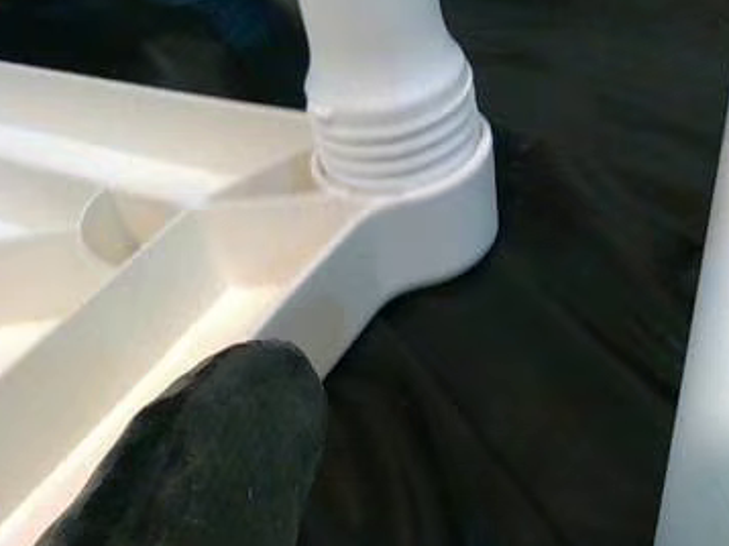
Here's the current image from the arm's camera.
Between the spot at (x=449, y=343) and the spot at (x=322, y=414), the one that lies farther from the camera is the spot at (x=449, y=343).
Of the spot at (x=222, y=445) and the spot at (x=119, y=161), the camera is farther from the spot at (x=119, y=161).
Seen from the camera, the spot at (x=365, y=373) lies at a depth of 20 cm.
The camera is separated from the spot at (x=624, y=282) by 21 cm.
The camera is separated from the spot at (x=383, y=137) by 20 cm.
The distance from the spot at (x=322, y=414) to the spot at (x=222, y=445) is 3 cm.
